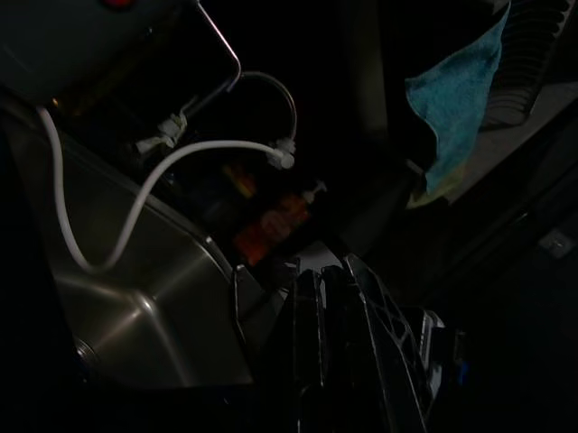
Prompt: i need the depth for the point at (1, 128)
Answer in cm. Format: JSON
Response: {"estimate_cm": 30.0}

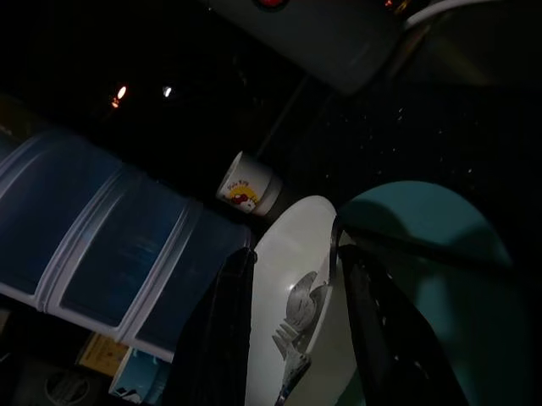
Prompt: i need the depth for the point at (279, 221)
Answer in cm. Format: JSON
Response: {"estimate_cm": 26.1}

